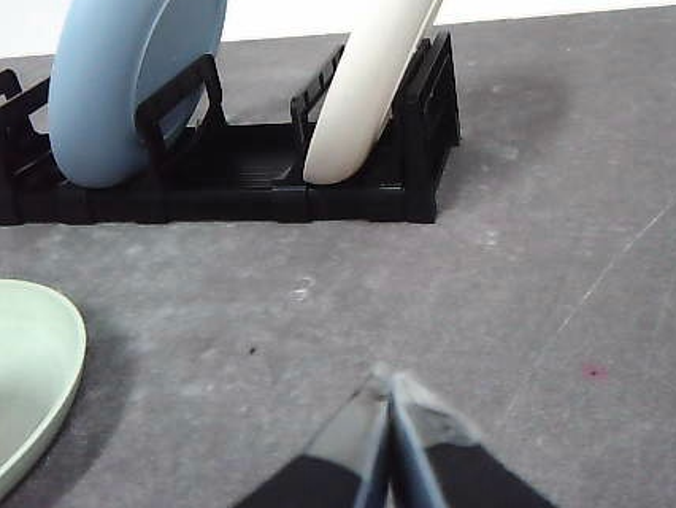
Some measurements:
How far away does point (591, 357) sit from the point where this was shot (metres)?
about 0.301 m

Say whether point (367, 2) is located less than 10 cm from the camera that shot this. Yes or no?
no

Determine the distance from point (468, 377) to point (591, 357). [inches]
about 2.1 in

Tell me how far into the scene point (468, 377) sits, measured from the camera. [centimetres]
about 30.6 cm

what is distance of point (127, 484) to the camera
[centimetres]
about 29.3 cm

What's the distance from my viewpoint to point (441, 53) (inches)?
about 17.6 in

